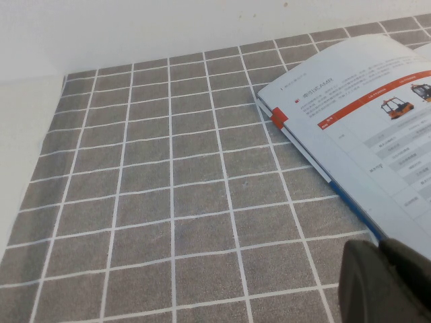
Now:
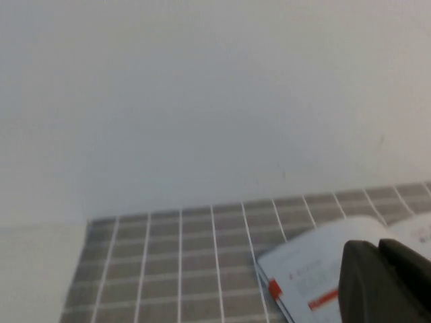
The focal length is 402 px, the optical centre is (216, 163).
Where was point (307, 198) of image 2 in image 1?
[313, 34]
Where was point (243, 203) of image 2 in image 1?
[240, 47]
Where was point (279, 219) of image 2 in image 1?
[280, 55]
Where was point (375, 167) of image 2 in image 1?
out of view
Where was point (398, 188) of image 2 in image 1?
[418, 18]
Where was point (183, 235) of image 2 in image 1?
[172, 81]
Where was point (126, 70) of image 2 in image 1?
out of view
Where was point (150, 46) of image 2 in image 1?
out of view
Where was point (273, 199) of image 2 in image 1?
[274, 40]
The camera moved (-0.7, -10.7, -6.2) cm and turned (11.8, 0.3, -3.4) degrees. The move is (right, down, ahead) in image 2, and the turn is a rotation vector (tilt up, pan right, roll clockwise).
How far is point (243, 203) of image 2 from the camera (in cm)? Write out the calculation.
Same point in image 1: (240, 47)
Lens distortion: small
Without the rotation = (240, 47) rotated by (-11.8, -0.3, 3.4) degrees = (241, 134)
Parallax in y = 134 − 203 = -69 px
Pixels from centre = 134 − 163 = -29 px
Depth = (focal length × move down − pixels from centre × move ahead) ÷ parallax = (402 × (-10.7) − (-29) × (-6.2)) ÷ (-69) = (-4301.4 − 179.8) ÷ (-69) = -4481.2 ÷ (-69) = 64.9 cm
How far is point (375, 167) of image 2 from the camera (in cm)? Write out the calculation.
Same point in image 1: out of view, so can't triangulate
Depth by eye ≈ 64.0 cm
